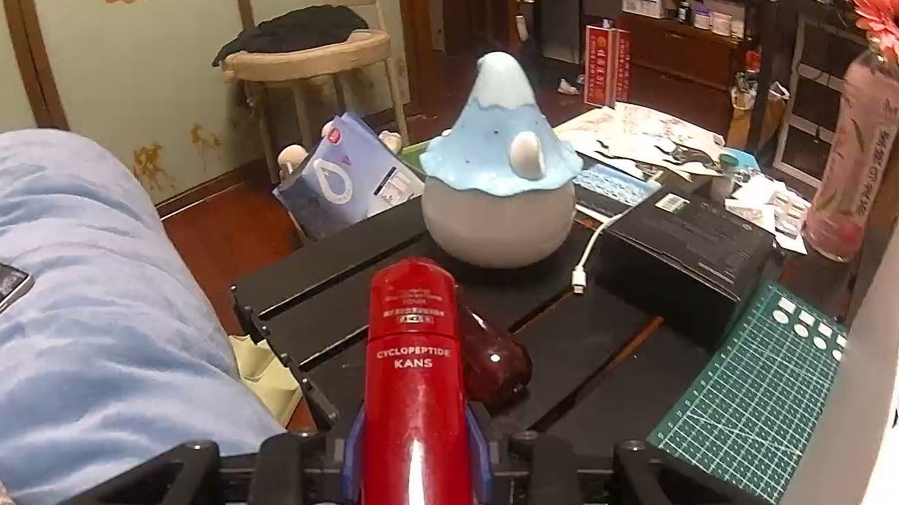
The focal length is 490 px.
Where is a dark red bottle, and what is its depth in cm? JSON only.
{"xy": [417, 495], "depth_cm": 11.5}
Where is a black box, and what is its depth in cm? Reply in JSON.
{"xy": [677, 257], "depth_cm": 26.8}
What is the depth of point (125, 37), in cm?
115.6
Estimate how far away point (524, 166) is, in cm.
28.1
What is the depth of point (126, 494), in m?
0.068
